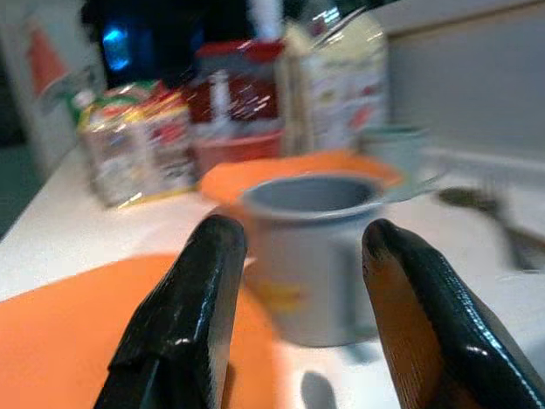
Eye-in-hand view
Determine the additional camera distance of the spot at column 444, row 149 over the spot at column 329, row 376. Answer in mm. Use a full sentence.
The depth of the spot at column 444, row 149 minus the depth of the spot at column 329, row 376 comes out to 317 millimetres.
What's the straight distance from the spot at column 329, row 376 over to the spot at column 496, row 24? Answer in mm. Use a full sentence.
The distance of the spot at column 329, row 376 from the spot at column 496, row 24 is about 427 millimetres.
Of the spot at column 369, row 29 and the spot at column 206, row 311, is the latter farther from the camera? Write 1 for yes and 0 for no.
0
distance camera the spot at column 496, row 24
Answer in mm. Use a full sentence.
The spot at column 496, row 24 sits 396 millimetres from the camera.
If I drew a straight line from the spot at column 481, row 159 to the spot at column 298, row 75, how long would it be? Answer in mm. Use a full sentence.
Between the spot at column 481, row 159 and the spot at column 298, row 75, the distance is 256 millimetres.
